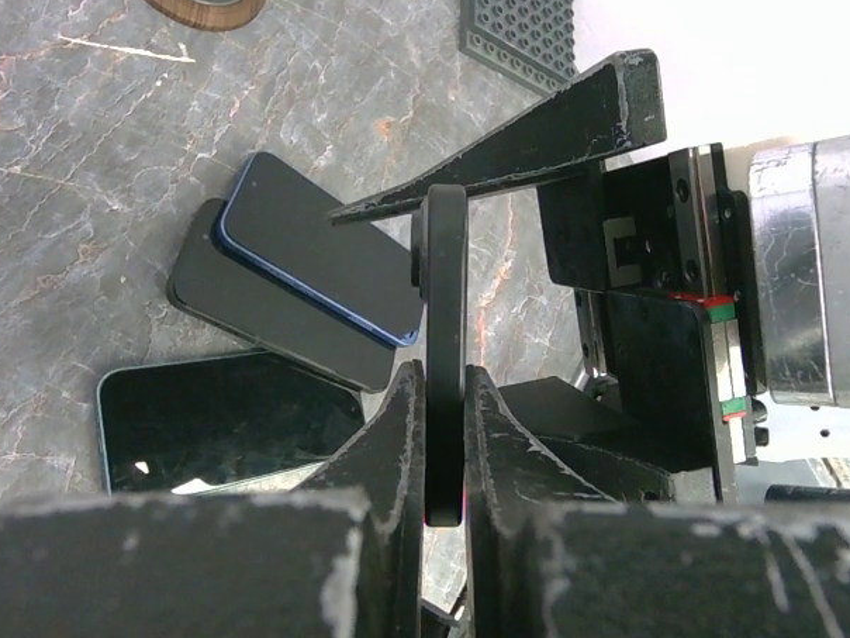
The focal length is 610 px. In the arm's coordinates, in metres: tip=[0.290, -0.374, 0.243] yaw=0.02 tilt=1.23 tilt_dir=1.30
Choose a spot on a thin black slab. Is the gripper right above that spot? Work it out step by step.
Thin black slab: at (446, 286)
Going straight down, the gripper lands at: (186, 419)
Gap right in the picture ≈ -0.023 m (as if seen from straight overhead; perspective puts the point's pixel right of the landing spot)
Gap up in the picture ≈ 0.013 m
Picture right, in the arm's axes = (cos(yaw), sin(yaw)) = (cos(0.02), sin(0.02)) = (1.000, 0.020)
Picture up, in the arm's axes = (-sin(yaw), cos(yaw)) = (-0.020, 1.000)
Move = gap right · picture right + gap up · picture up = -0.023 · (1.000, 0.020) + 0.013 · (-0.020, 1.000) = (-0.023, 0.013) m
New position = tip + move = (0.290, -0.374) + (-0.023, 0.013) = (0.267, -0.361) m
Distance to move = √((-0.023)² + 0.013²) = 0.026 m
Lined up (within 0.02 m)? 0.026 ≥ 0.02, so no
